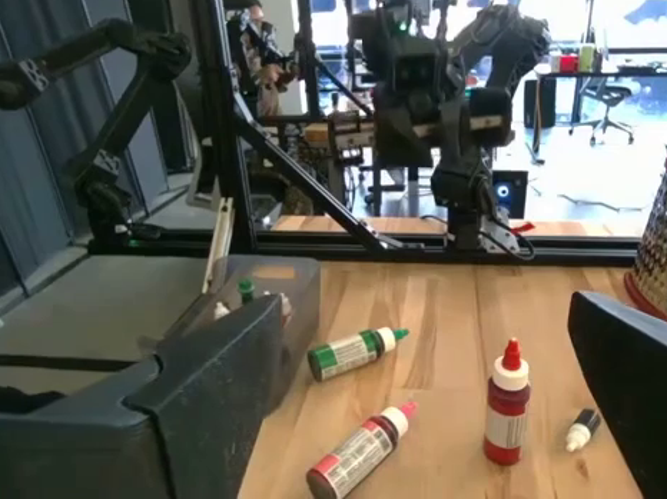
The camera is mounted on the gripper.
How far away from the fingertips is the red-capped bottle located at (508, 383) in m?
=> 0.286
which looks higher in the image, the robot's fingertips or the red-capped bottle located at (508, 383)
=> the robot's fingertips
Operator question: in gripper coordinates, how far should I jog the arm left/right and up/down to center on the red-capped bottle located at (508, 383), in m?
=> right: 0.080 and down: 0.181
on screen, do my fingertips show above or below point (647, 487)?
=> above
